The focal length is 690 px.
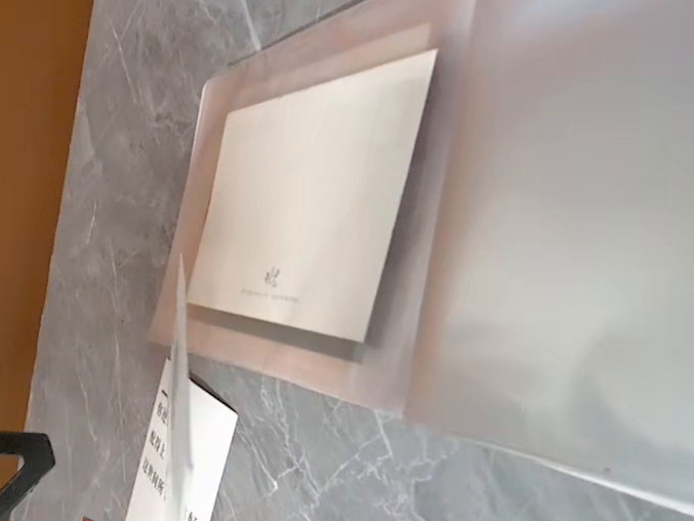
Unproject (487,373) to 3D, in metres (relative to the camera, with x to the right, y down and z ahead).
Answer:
(0.036, 0.030, 0.204)

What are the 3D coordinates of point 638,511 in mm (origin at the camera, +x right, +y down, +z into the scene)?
(70, 60, 191)

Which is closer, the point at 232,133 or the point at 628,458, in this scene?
the point at 628,458

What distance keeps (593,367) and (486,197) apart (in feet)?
0.18

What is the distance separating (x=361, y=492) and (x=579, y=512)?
0.08m

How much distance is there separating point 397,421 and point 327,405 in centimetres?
3.9

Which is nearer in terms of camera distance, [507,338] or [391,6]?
[507,338]

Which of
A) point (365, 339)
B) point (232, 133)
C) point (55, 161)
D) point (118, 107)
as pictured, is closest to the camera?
point (365, 339)

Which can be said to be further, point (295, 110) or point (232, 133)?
point (232, 133)

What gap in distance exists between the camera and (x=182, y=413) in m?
0.37

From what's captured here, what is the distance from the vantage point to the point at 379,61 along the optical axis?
283 mm

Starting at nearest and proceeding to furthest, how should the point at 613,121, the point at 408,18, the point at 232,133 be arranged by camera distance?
the point at 613,121 → the point at 408,18 → the point at 232,133

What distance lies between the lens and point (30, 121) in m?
0.66

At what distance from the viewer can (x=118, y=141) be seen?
21.28 inches

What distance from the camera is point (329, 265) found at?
0.888 feet

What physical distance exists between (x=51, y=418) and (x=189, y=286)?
294mm

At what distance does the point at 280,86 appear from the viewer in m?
0.34

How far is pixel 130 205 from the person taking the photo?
1.635 ft

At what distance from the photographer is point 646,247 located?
18.5 cm

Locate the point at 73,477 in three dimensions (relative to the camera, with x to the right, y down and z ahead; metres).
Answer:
(-0.214, 0.158, 0.501)

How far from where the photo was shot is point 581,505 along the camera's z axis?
20.2 cm

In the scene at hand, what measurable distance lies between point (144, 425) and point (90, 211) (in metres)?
0.23

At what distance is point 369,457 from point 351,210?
0.09 m
